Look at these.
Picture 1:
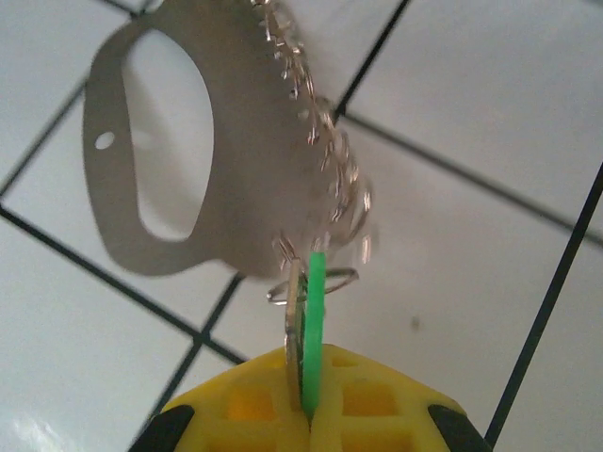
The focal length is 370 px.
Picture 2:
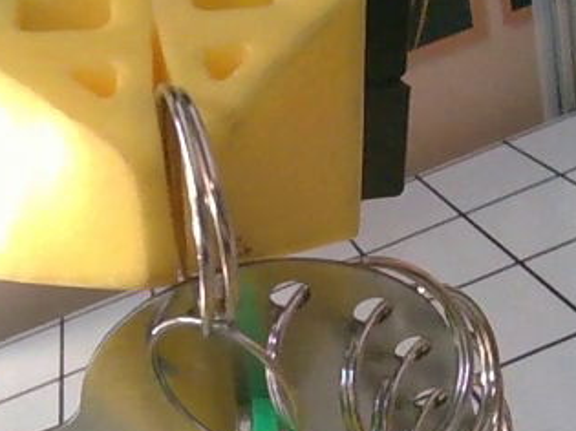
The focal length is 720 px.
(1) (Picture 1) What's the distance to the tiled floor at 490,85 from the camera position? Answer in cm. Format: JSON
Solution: {"estimate_cm": 14.9}
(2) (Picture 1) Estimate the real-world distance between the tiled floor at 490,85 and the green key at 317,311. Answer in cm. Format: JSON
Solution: {"estimate_cm": 13.6}
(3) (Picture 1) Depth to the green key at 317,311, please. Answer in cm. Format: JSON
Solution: {"estimate_cm": 6.0}
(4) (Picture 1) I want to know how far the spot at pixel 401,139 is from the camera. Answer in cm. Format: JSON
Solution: {"estimate_cm": 14.5}
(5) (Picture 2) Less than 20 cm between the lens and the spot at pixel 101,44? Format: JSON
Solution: {"estimate": true}
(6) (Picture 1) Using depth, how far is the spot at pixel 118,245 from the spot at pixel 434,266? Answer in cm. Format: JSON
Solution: {"estimate_cm": 11.7}
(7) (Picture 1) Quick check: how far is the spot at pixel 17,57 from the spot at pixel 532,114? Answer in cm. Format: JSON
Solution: {"estimate_cm": 21.7}
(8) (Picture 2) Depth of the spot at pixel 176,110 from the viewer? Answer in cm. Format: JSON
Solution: {"estimate_cm": 6.8}
